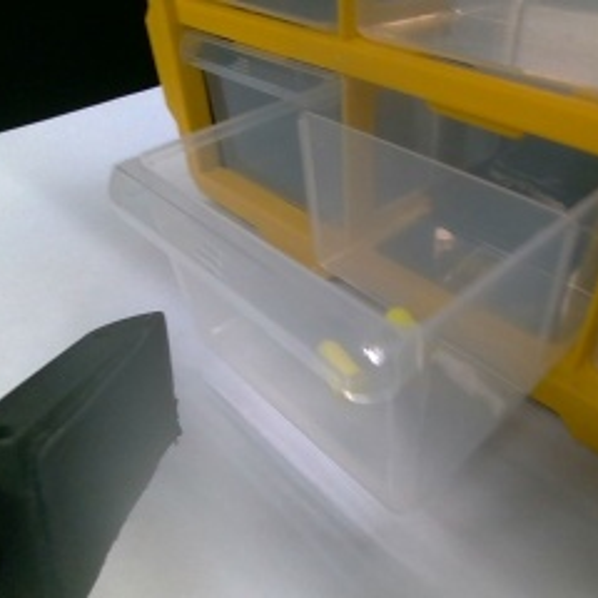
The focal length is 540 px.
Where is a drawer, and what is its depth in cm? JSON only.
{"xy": [394, 342], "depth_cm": 10.7}
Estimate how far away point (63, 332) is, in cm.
25.6
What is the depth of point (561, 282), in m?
0.159
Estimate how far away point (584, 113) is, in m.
0.154
